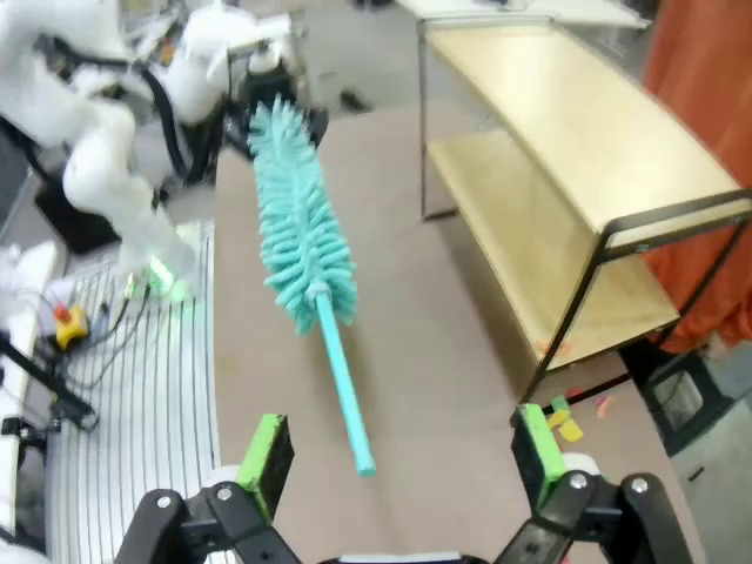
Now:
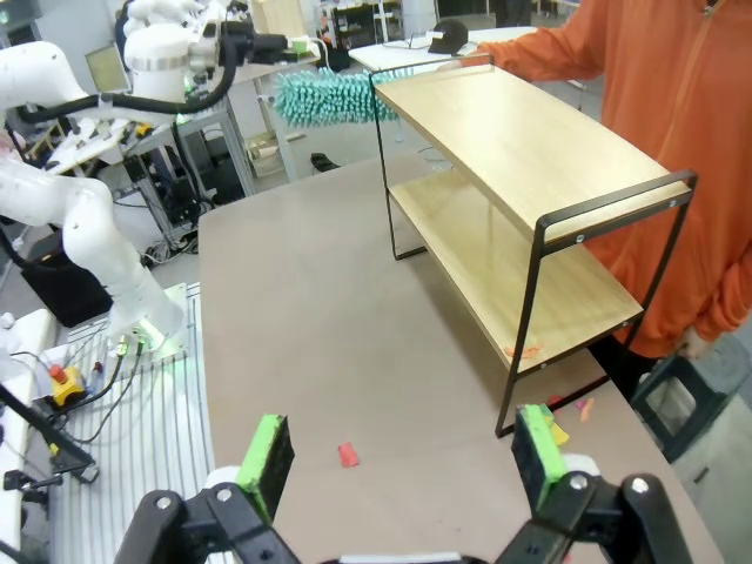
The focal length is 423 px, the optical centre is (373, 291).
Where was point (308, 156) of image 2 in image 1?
[337, 95]
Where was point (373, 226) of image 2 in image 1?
[401, 181]
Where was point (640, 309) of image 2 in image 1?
[677, 316]
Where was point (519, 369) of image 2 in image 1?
[549, 367]
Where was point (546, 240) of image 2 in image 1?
[609, 246]
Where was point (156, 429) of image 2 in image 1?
[160, 376]
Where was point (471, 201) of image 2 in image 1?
[513, 170]
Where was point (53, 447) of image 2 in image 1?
[53, 394]
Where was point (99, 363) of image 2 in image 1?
[105, 304]
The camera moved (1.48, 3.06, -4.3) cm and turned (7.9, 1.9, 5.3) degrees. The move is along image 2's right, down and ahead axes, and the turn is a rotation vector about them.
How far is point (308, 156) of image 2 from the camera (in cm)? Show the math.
In image 1: (337, 95)
Lens distortion: too large to triangulate
Depth by eye: about 295.1 cm
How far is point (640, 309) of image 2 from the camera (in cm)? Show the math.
In image 1: (677, 316)
Lens distortion: too large to triangulate
Depth by eye: about 45.3 cm
